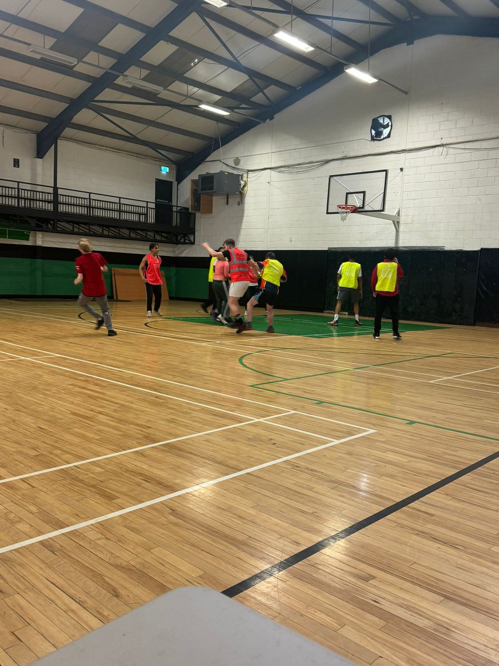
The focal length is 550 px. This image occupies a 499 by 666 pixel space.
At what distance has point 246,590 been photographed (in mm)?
1980

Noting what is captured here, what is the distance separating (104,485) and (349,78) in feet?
59.3

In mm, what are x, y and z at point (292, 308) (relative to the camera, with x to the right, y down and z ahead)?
(1573, -903, 20000)

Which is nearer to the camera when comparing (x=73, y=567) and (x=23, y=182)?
(x=73, y=567)

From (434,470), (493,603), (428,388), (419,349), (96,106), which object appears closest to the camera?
(493,603)

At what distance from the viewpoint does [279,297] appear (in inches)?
812

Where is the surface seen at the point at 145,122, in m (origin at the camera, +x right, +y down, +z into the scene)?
(-3.86, -7.81, 20.28)

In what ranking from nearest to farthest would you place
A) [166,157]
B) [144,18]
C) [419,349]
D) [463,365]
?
1. [463,365]
2. [419,349]
3. [144,18]
4. [166,157]

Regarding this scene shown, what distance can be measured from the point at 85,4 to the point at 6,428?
13.1 meters

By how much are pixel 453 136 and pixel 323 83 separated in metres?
5.40

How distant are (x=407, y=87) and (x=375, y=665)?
1774cm

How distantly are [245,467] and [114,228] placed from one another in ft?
65.8

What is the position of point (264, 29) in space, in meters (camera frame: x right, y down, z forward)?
(0.44, -8.76, 15.79)

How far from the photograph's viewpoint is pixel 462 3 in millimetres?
14289

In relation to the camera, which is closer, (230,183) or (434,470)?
(434,470)

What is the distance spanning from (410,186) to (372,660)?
54.3 feet

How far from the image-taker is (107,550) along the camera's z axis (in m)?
2.26

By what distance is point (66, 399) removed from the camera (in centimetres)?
488

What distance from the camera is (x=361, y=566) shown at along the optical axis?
7.20ft

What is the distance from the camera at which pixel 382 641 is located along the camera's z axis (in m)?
1.73

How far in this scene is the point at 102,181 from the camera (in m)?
21.7

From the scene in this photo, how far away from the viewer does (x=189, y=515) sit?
2.62 m

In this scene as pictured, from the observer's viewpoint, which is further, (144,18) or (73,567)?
(144,18)
